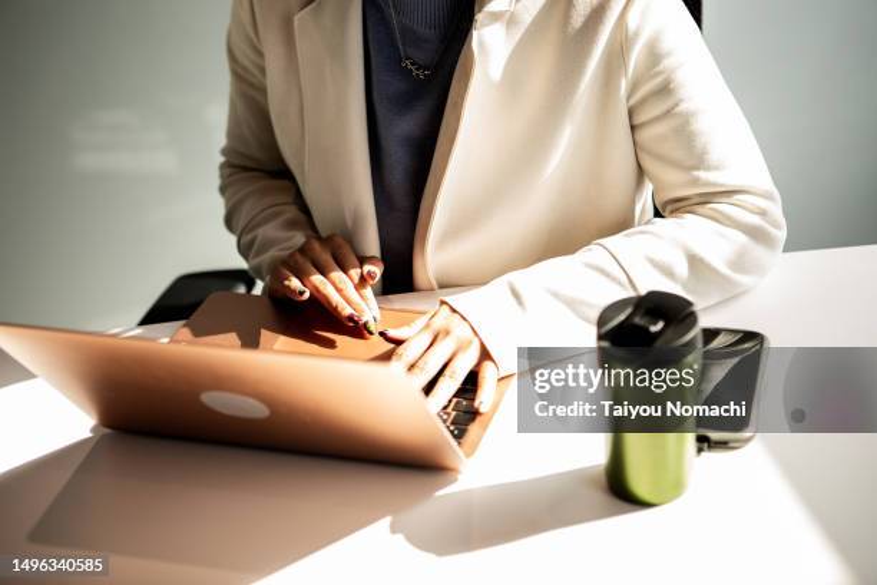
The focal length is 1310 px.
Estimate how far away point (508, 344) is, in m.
1.21
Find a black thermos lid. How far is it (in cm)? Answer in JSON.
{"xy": [649, 323], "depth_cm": 97.0}
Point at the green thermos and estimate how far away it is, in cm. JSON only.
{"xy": [648, 389], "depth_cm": 96.6}
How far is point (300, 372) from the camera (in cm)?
96.9
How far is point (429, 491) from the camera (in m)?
1.05
